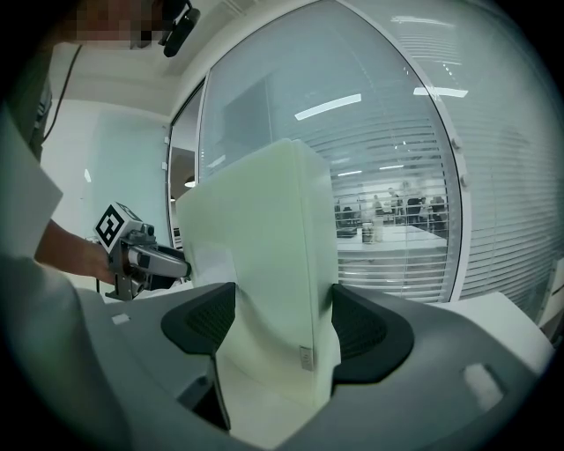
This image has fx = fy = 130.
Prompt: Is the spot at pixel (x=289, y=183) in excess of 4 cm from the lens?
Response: yes

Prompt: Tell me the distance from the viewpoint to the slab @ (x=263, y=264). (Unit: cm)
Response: 8.3

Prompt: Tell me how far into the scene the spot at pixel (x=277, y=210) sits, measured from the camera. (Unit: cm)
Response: 7.4

